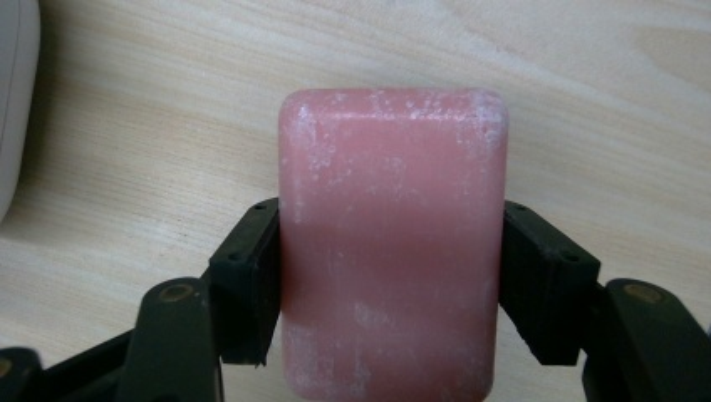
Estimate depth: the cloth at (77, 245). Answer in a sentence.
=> This photo doesn't show any cloth.
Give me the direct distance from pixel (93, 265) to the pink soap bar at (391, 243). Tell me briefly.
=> ~13.5 centimeters
